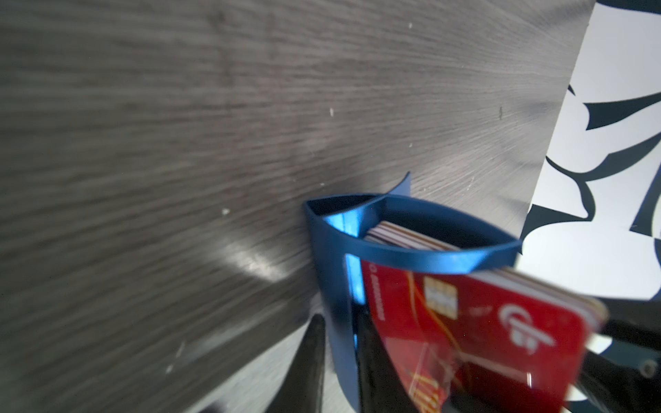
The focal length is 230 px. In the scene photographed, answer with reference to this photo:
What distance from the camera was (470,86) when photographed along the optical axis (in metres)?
0.14

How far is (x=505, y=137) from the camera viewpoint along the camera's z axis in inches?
8.61

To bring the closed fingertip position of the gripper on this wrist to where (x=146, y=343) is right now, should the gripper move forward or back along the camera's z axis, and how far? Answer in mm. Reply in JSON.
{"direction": "back", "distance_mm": 33}

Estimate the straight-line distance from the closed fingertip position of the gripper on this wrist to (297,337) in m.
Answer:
0.02

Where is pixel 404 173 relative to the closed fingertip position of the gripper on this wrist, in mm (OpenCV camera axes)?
(36, -63, 24)

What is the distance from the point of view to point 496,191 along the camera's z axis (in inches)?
10.05

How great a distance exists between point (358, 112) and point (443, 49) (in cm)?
6.2

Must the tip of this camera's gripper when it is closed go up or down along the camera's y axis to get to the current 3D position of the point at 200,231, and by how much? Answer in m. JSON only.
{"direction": "up", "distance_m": 0.043}

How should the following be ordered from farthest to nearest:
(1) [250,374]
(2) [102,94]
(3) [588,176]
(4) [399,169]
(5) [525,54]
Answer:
(3) [588,176] > (5) [525,54] > (4) [399,169] > (1) [250,374] > (2) [102,94]

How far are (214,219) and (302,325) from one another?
6.2cm

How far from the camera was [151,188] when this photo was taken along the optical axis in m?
0.05

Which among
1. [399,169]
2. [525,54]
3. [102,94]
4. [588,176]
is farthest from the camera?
[588,176]

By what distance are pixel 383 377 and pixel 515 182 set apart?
0.34 metres

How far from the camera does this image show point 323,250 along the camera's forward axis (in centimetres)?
8.1

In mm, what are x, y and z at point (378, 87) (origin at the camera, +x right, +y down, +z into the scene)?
(17, -40, 89)

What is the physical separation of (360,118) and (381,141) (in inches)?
0.63

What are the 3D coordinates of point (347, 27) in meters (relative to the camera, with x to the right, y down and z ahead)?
(0.004, -0.051, 0.073)

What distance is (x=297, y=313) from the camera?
3.76 inches

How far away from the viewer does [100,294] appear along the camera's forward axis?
0.169 ft

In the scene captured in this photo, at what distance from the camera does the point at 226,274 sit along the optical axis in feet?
0.23

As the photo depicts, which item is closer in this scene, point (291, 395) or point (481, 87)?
point (291, 395)

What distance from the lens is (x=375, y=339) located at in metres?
0.08

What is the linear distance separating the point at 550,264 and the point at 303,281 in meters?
0.62

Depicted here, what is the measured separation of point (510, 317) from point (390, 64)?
0.295ft

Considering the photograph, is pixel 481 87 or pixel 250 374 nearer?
pixel 250 374

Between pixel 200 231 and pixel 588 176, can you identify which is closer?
pixel 200 231

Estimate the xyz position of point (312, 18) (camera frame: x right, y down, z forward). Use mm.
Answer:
(-6, -48, 65)
